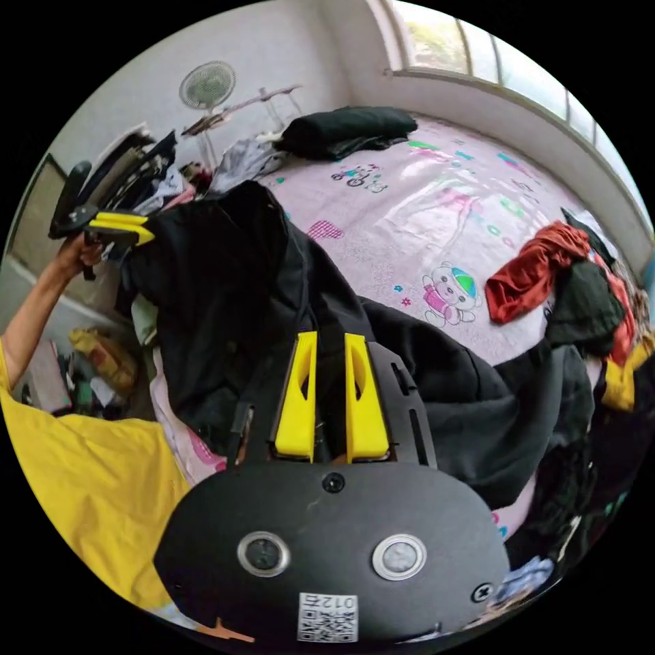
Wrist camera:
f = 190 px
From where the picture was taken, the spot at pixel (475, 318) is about 30 cm away.
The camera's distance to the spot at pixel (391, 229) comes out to 39 cm.
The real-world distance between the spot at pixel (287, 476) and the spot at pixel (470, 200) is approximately 69 cm.
